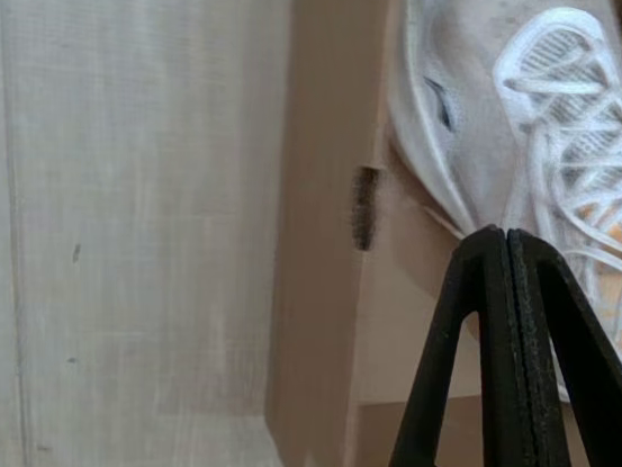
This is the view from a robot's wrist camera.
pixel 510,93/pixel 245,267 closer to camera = pixel 510,93
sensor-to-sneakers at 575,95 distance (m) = 0.32
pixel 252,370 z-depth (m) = 0.41
